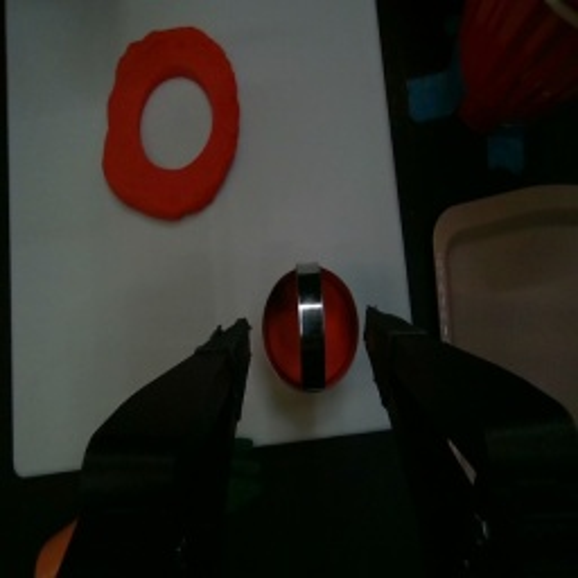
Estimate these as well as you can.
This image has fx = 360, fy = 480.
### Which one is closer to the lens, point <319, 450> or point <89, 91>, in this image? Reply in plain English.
Point <319, 450> is closest.

